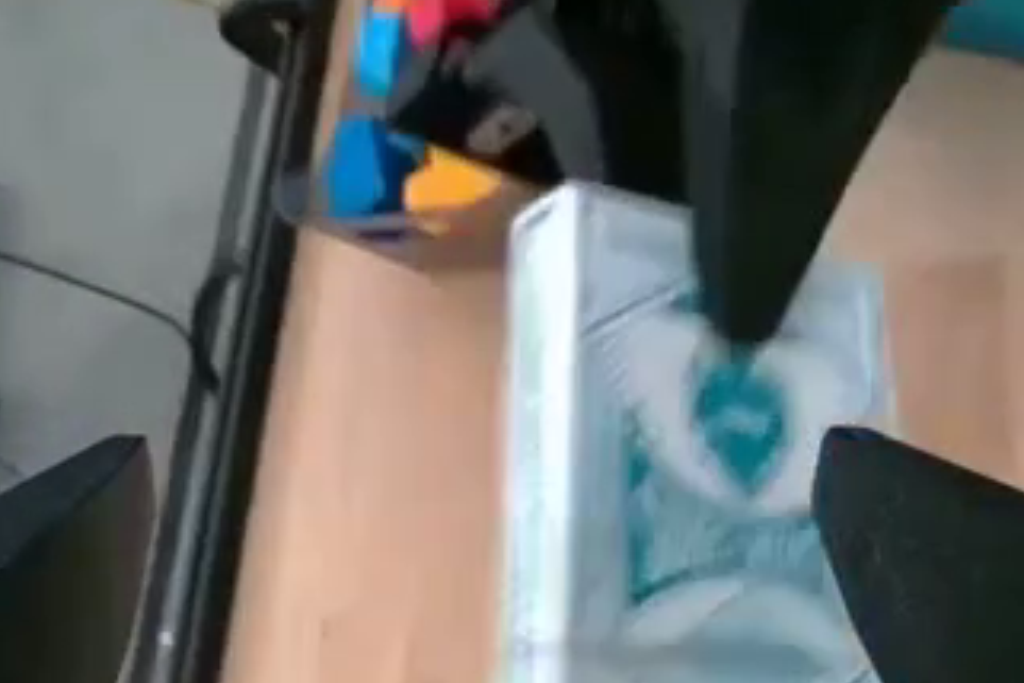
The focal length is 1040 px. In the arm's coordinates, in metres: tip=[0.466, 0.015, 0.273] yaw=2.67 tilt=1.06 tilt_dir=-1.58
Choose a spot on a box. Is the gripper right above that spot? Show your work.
Box: pixel (693, 496)
Going straight down, the gripper lands at: (711, 583)
Offset right in the image: about 0.000 m
Offset up in the image: about 0.013 m
Image right, in the arm's axes = (cos(yaw), sin(yaw)) = (cos(2.67), sin(2.67)) = (-0.891, 0.454)
Image up, in the arm's axes = (-sin(yaw), cos(yaw)) = (-0.454, -0.891)
Move = offset right * image right + offset up * image up = 0.000 * (-0.891, 0.454) + 0.013 * (-0.454, -0.891) = (-0.006, -0.012) m
Goal = tip + move = (0.466, 0.015) + (-0.006, -0.012) = (0.460, 0.003) m
Distance to move = sqrt((-0.006)^2 + (-0.012)^2) = 0.013 m
Lined up (within 0.02 m)? 0.013 < 0.02, so yes
